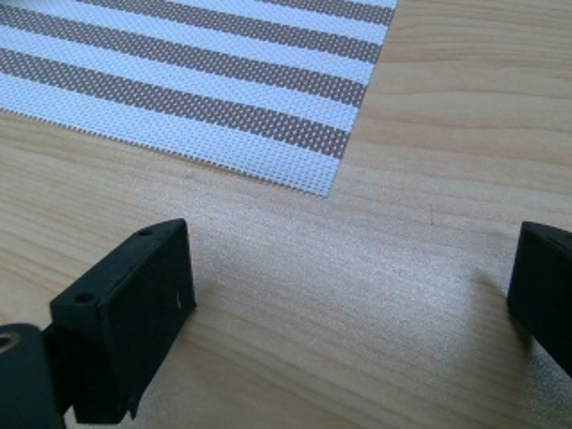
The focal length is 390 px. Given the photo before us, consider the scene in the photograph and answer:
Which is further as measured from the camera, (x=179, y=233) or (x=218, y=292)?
(x=218, y=292)

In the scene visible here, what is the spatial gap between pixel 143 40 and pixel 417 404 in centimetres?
15.6

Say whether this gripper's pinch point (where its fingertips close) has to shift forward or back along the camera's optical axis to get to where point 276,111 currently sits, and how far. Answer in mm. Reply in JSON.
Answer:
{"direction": "forward", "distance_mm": 21}

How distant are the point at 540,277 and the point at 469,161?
0.174ft

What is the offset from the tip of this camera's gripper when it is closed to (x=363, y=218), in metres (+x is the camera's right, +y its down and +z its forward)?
(0.005, -0.005, 0.000)

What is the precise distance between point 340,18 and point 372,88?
1.56 inches

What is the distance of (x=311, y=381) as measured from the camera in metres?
0.09

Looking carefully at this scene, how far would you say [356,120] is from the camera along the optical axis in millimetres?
129

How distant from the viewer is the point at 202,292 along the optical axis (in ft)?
0.34

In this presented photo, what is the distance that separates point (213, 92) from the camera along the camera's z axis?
0.14 m

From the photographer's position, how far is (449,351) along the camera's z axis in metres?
0.09

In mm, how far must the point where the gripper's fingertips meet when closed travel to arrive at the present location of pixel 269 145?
39

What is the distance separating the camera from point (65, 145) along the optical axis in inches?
5.20

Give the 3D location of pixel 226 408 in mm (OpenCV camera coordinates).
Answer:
(-14, 45, 91)

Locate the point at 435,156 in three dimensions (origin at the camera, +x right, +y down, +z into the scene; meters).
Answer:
(0.048, -0.019, 0.120)

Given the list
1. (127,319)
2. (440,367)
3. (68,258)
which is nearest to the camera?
(127,319)

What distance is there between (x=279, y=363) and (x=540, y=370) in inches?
2.49

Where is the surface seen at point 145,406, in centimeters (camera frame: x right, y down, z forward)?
(-3.2, 4.5, 9.3)

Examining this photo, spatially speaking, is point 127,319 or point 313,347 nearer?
point 127,319

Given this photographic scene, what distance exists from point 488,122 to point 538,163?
21 millimetres

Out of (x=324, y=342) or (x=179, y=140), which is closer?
(x=324, y=342)

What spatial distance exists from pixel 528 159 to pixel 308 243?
0.08m

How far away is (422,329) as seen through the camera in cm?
9.6

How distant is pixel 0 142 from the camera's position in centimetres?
13.5

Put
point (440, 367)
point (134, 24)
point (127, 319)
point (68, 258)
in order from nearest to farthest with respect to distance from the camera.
point (127, 319)
point (440, 367)
point (68, 258)
point (134, 24)

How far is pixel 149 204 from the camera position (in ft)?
0.39

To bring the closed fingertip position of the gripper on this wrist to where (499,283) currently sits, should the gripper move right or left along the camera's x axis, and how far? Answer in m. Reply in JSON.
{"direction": "right", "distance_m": 0.040}
